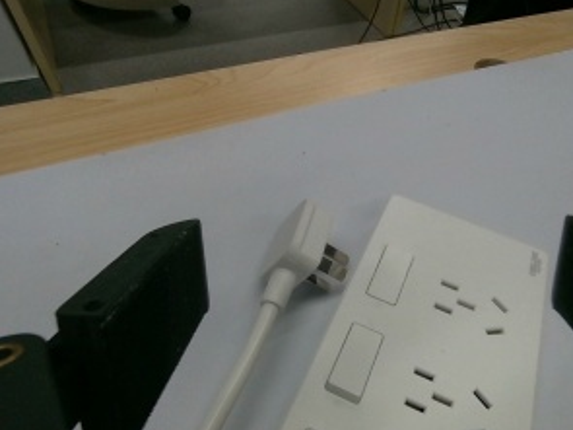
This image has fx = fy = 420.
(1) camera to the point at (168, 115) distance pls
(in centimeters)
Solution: ~32.3 cm
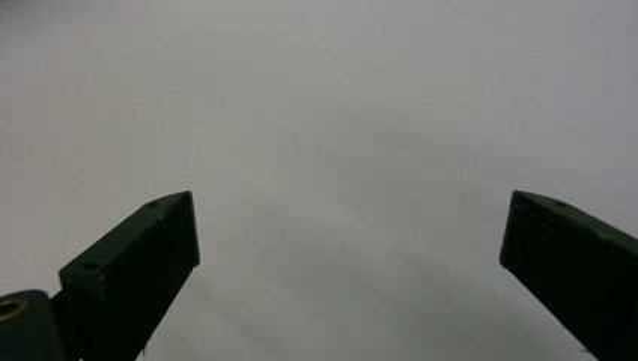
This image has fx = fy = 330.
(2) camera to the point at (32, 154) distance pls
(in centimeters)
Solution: ~16.4 cm
